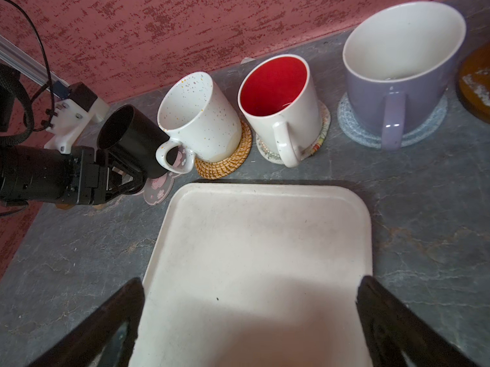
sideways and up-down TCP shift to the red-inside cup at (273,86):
1.5in right / 1.9in up
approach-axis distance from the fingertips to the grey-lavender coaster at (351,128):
7.7in
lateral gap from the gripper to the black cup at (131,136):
6.5in left
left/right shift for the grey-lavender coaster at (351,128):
5.1in right
